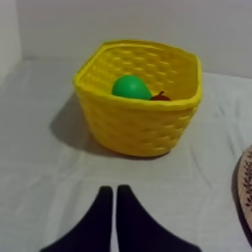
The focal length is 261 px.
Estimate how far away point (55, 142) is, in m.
0.422
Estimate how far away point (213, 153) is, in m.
0.399
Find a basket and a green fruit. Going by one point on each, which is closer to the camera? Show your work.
Basket: pixel (138, 124), depth ≈ 34.0 cm
Green fruit: pixel (130, 87), depth ≈ 42.7 cm
Depths: 34.0 < 42.7
Closer to the camera: basket
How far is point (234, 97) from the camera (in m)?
0.542
